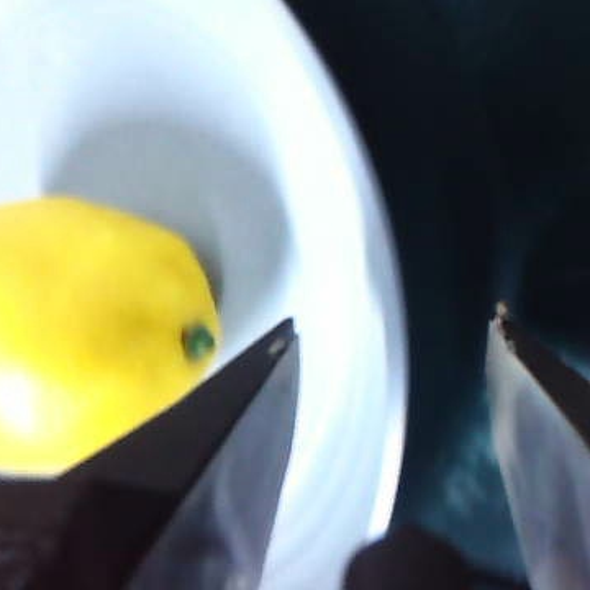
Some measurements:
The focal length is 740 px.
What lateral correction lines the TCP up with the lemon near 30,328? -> left by 6.4cm
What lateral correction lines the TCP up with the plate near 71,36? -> left by 7.9cm
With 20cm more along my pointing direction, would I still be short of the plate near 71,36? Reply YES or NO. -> NO
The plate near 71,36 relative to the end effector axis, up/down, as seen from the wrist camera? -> up by 4.3cm
